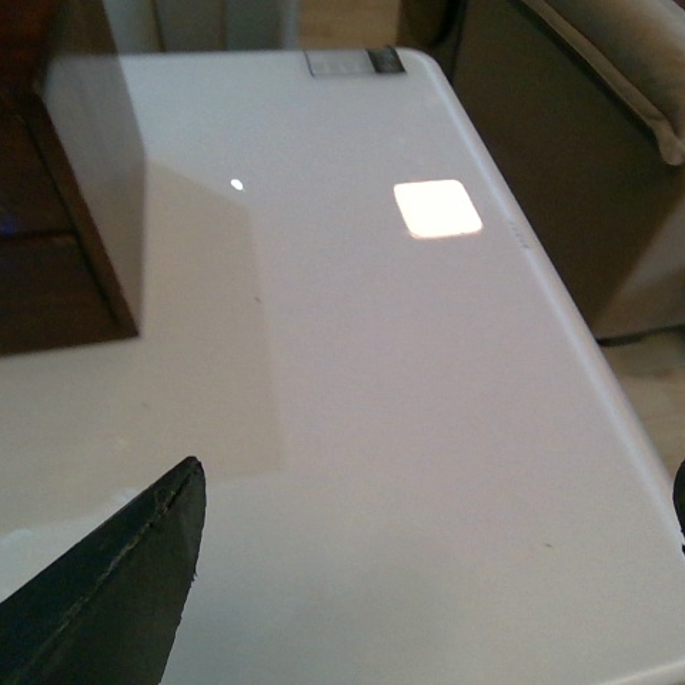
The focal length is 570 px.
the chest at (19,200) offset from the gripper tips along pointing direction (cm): 25
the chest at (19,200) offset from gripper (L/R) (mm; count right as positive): -224
